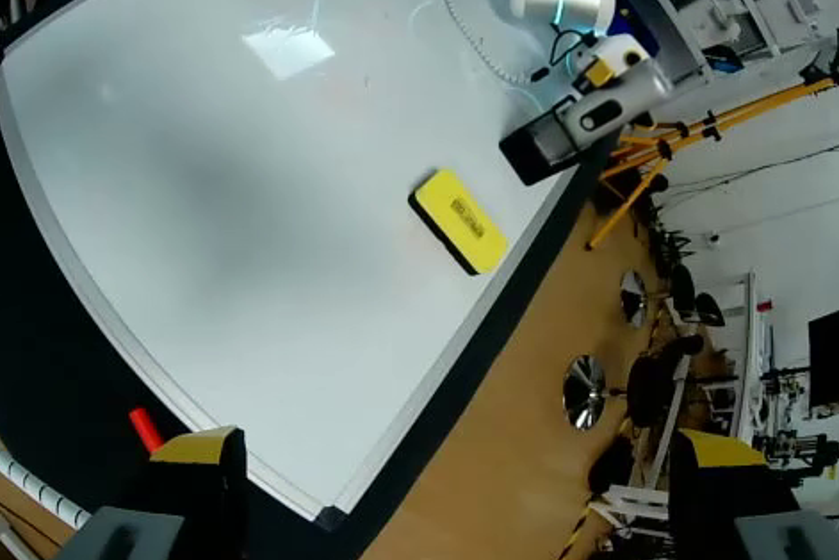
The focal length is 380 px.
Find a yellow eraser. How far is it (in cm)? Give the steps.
Pixel: (442, 202)
Edge pixels: (426, 182), (495, 264)
Apparent span = √((495 − 426)² + (264 − 182)²) = 107 px
Real span ≈ 10.9 cm
Depth = focal length × real span ÷ apparent span = 380 × 10.9 ÷ 107 = 38.7 cm
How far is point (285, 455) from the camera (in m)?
0.247
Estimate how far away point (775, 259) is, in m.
2.221
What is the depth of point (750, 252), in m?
2.340
